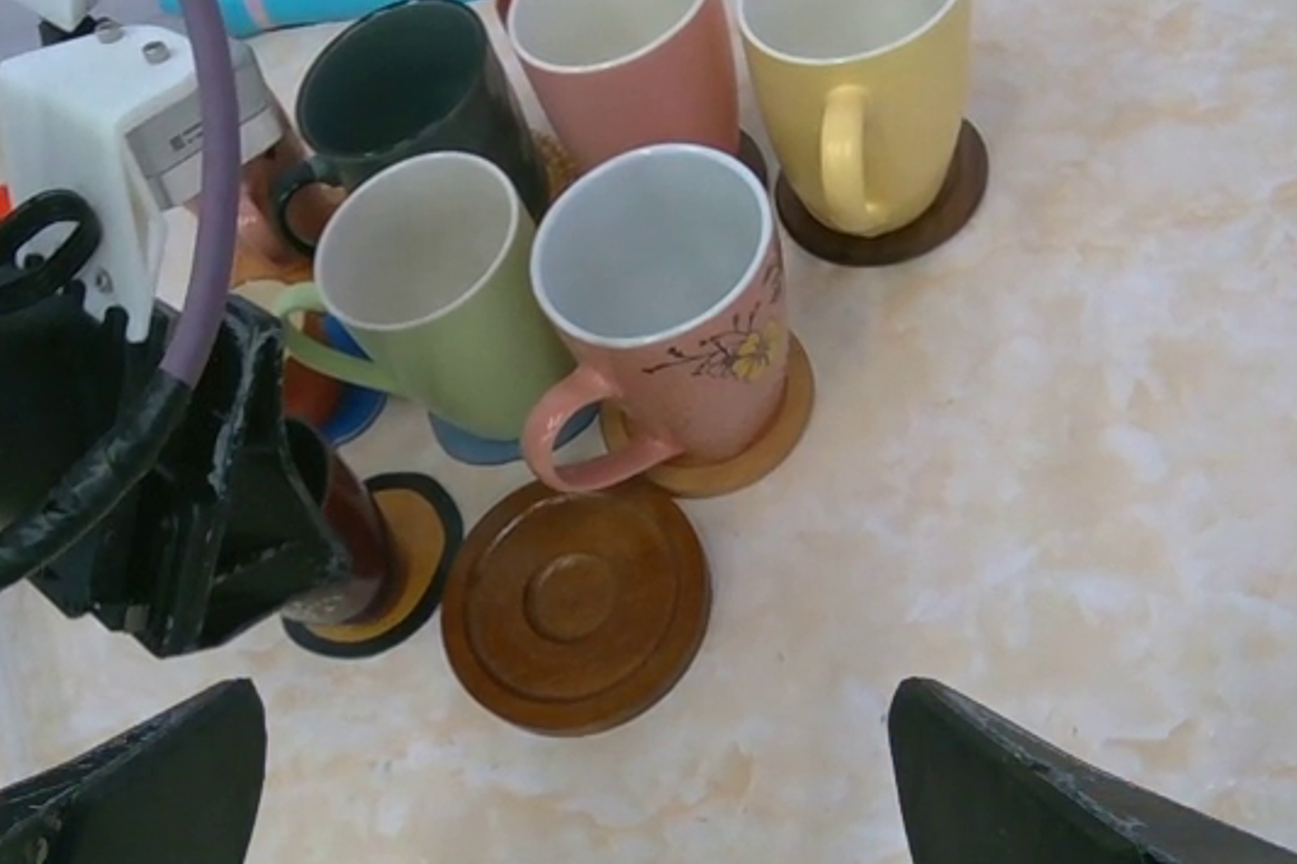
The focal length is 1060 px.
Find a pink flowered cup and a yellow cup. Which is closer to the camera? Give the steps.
Pink flowered cup: at (667, 271), depth ≈ 39.6 cm
Yellow cup: at (855, 64), depth ≈ 35.0 cm
Comparison: 35.0 < 39.6
Answer: yellow cup
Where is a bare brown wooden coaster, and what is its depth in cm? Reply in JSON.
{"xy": [577, 604], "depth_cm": 41.6}
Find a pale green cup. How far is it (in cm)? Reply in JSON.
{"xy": [436, 271], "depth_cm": 42.3}
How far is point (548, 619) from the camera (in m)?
0.417
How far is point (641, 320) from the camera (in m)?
0.399
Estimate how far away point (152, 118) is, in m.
0.233
